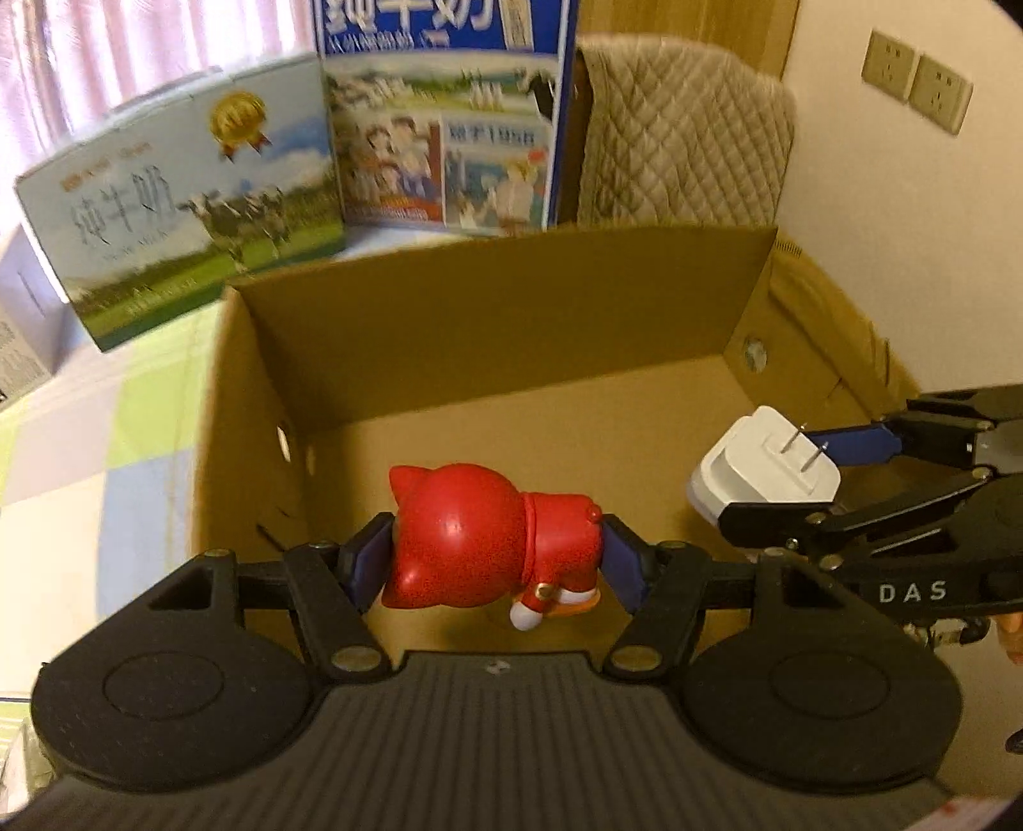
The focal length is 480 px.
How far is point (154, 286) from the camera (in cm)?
33.6
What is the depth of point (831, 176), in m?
0.537
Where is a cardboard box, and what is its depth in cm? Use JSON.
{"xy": [204, 183], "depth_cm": 30.1}
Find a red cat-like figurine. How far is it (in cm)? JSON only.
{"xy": [474, 541], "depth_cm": 12.5}
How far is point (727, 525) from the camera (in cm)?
17.1
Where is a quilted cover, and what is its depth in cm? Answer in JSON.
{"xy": [690, 133], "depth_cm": 50.5}
